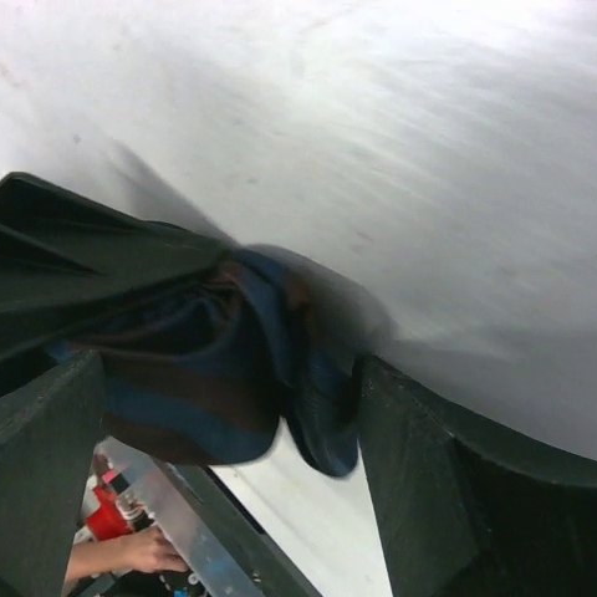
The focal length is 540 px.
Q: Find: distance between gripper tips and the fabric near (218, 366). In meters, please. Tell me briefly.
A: Measured from the fingertips, the fabric near (218, 366) is 0.005m away.
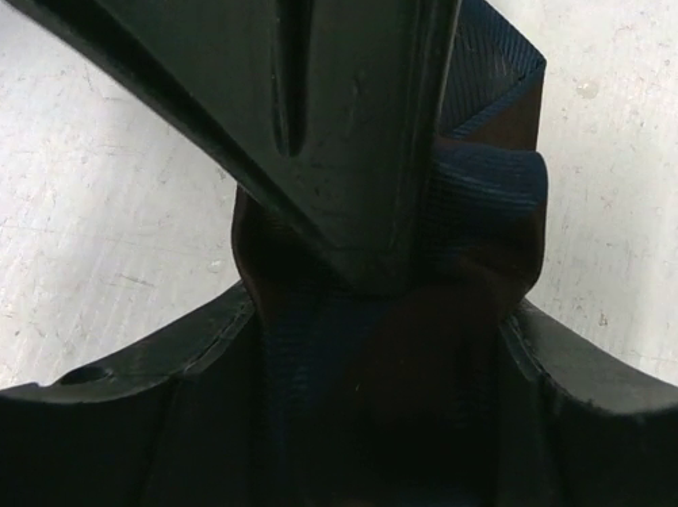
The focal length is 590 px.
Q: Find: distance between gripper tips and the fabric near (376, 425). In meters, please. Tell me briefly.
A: Measured from the fingertips, the fabric near (376, 425) is 0.051m away.
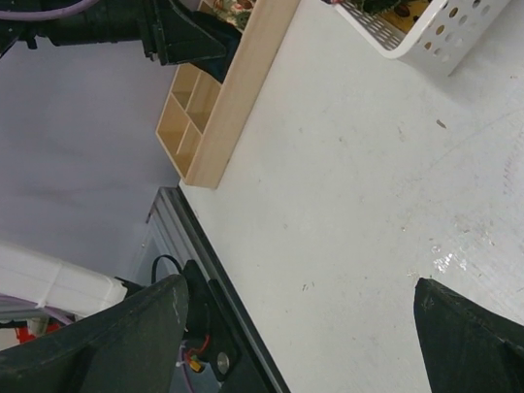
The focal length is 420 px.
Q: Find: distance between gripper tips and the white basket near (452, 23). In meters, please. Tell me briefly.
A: Measured from the fingertips, the white basket near (452, 23) is 0.273m away.
